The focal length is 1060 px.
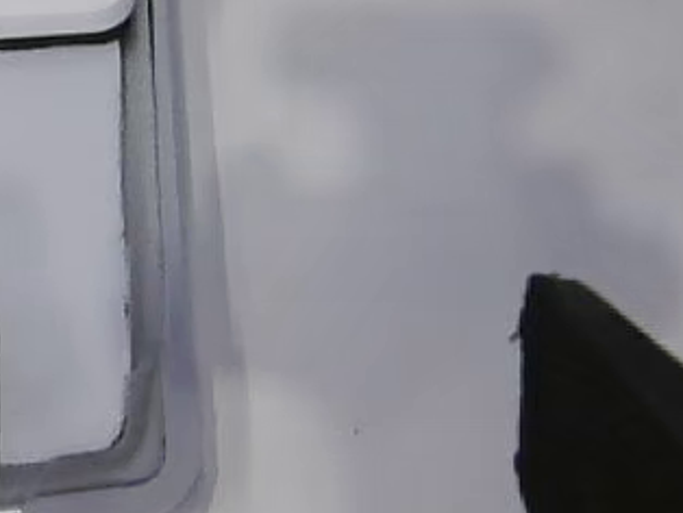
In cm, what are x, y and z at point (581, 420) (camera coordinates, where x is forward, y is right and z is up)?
(10.6, 2.2, -1.5)

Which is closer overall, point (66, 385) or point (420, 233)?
point (66, 385)

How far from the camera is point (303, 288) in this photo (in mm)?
340

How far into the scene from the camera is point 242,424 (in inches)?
12.58

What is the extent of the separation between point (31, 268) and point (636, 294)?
190mm

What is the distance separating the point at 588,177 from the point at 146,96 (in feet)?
0.50

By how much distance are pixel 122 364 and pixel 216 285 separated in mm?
42

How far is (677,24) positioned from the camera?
402mm

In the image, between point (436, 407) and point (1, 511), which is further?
point (436, 407)

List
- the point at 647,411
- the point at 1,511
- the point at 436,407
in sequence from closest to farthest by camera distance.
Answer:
the point at 647,411 < the point at 1,511 < the point at 436,407

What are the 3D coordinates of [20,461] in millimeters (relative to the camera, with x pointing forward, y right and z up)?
(294, -87, -55)

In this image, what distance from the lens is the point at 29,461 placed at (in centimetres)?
29.0

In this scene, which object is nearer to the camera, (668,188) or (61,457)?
(61,457)

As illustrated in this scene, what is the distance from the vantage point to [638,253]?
1.172 feet

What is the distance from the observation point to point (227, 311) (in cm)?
33.4

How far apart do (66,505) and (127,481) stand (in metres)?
0.02

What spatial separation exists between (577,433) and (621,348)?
0.01m

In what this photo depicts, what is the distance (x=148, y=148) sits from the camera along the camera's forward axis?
344 millimetres

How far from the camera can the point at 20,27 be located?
13.73 inches

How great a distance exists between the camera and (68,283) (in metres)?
0.32

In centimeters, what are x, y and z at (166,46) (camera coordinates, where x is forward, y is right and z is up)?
(36.4, -6.1, 7.3)

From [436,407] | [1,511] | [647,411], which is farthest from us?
[436,407]

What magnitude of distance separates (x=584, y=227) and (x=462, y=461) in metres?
0.09
